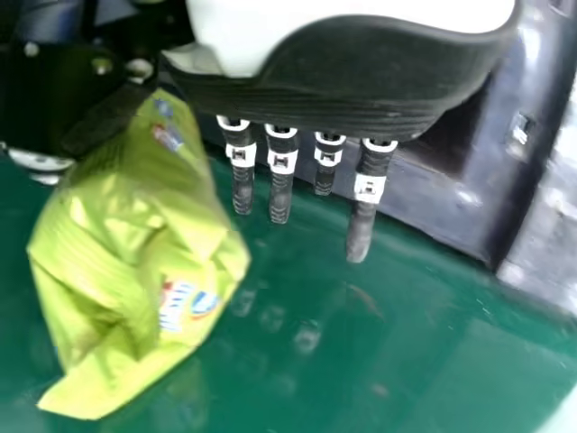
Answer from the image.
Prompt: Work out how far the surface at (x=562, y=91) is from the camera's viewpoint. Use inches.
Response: roughly 5.8 inches

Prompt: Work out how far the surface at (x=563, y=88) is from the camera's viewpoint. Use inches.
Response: roughly 5.7 inches

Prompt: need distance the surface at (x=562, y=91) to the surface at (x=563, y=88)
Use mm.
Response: roughly 2 millimetres

